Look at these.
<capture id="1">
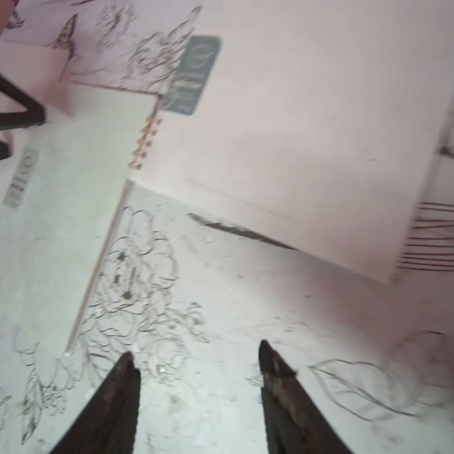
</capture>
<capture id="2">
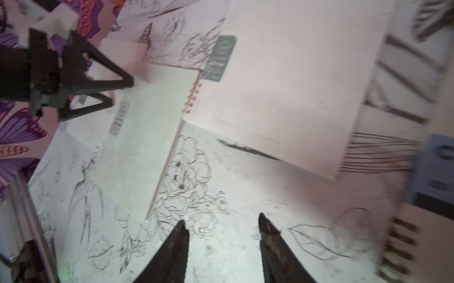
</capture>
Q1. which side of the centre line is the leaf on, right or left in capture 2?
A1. Left.

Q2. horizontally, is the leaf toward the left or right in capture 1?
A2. Left.

